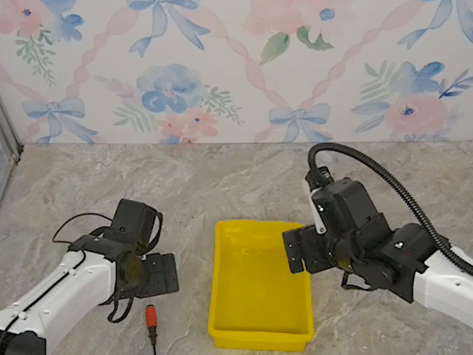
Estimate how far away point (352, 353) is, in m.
0.91
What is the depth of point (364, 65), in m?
1.10
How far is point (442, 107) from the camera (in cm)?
117.1
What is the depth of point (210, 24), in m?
1.01
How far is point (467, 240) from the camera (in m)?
1.06
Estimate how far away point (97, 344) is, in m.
0.92
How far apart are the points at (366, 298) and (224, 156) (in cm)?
45.8
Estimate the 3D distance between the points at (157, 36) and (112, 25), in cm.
8.9
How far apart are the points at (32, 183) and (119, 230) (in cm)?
52.1
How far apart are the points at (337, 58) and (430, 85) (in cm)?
22.9
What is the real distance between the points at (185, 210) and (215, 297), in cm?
26.5
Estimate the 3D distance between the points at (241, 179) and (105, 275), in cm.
58.9
